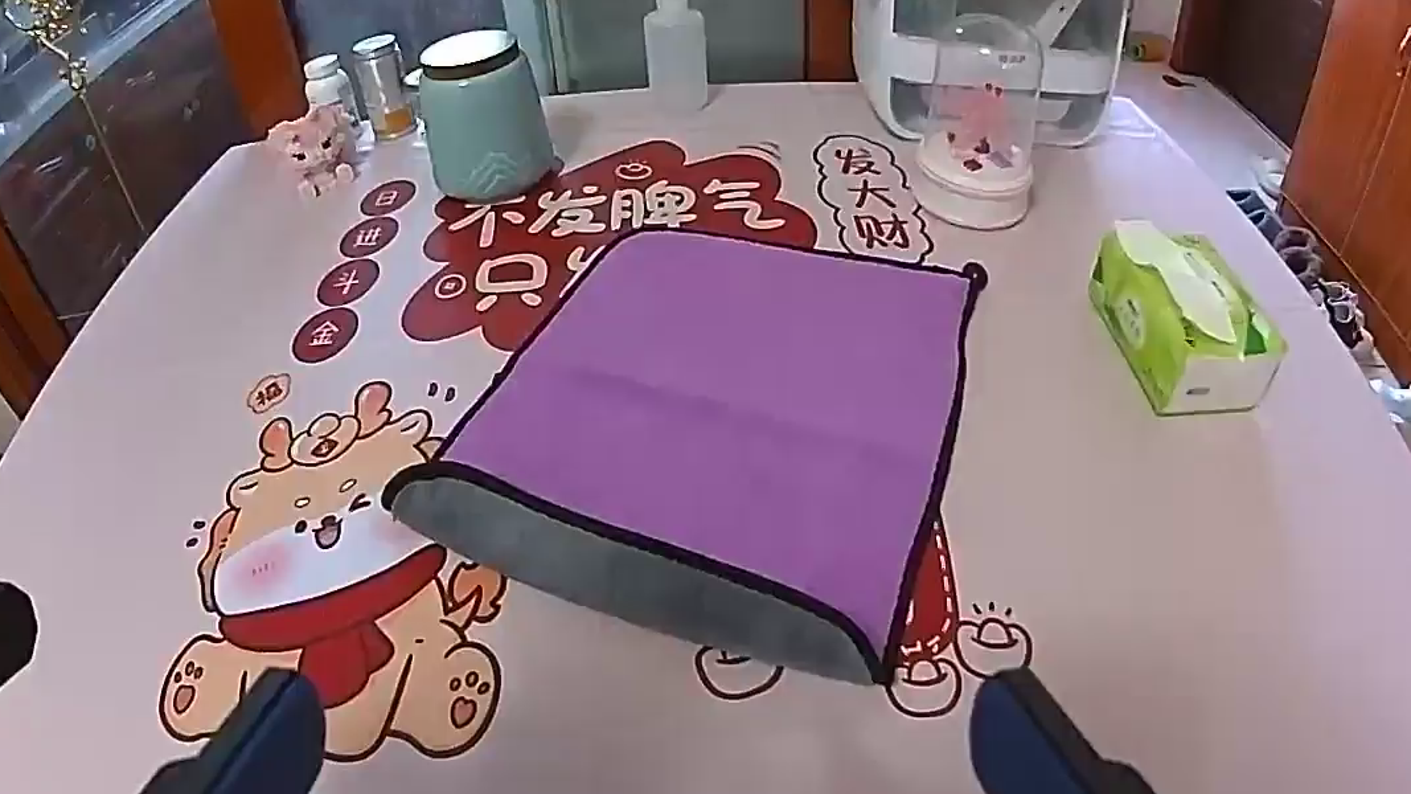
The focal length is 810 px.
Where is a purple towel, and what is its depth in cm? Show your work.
Position in the image: (713, 447)
Opposite edges: (507, 366), (943, 482)
Span in the image = √((943 − 507)² + (482 − 366)²) = 451 px
Real span ≈ 29.5 cm
Depth = focal length × real span / span in the image = 810 × 29.5 / 451 = 53.0 cm
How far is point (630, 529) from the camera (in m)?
0.453
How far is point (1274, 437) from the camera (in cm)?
45.0
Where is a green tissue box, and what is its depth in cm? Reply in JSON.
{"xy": [1198, 347], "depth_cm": 43.4}
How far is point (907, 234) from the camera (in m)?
0.627
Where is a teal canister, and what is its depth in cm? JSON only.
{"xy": [485, 131], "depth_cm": 65.6}
